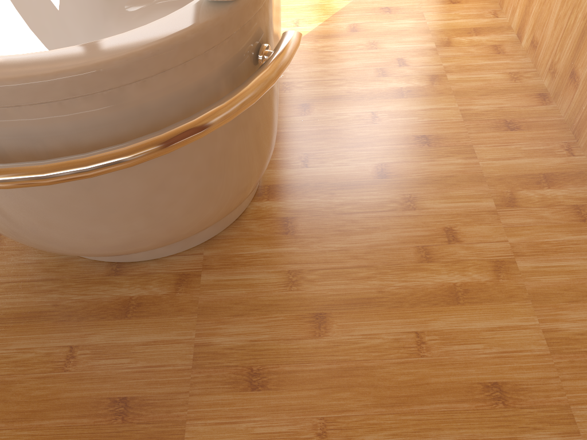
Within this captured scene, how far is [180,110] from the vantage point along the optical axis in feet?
2.96

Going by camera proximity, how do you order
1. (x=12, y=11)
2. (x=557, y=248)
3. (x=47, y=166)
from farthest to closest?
1. (x=12, y=11)
2. (x=557, y=248)
3. (x=47, y=166)

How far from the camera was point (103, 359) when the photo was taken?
120 cm

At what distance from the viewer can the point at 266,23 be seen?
1003mm

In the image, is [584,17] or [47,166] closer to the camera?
[47,166]

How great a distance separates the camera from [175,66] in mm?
836

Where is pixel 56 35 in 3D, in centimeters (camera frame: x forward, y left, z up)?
(169, 79, 61)

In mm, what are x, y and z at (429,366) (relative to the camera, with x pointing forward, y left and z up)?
(1167, -311, -338)

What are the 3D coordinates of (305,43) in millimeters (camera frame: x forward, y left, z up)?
(2036, -49, 706)

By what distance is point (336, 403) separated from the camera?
1.12 meters

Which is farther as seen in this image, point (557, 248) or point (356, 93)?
point (356, 93)

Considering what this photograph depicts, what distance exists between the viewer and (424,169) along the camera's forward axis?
61.7 inches

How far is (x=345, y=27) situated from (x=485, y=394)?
1550 millimetres

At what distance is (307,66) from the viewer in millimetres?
1937

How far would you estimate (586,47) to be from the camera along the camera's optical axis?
1556mm

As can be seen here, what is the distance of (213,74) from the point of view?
90 cm

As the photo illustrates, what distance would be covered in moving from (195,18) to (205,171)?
1.02 ft

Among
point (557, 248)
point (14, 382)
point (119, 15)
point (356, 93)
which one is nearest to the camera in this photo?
point (14, 382)

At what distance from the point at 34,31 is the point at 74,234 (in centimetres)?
87

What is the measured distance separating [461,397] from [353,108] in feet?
3.37

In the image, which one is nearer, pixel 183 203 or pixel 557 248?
pixel 183 203

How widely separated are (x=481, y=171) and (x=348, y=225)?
47 centimetres

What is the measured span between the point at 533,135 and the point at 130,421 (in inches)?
57.0
